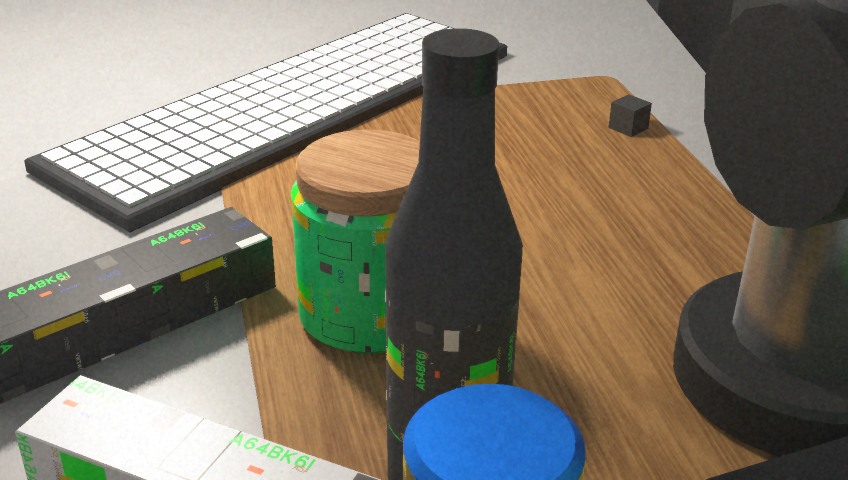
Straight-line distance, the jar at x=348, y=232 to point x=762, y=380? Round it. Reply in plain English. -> About 0.23 m.
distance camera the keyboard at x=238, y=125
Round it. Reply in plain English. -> The camera is 0.83 m from the keyboard at x=238, y=125.
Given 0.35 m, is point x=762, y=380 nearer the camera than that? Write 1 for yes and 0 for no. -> 0
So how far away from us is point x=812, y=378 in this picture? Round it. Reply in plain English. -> Maybe 0.54 m.
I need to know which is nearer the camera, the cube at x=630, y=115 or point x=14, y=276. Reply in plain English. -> The nearer one is point x=14, y=276.
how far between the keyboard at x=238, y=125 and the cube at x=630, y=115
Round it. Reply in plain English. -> They're about 0.32 m apart.
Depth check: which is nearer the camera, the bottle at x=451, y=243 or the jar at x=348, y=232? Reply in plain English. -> The bottle is nearer.
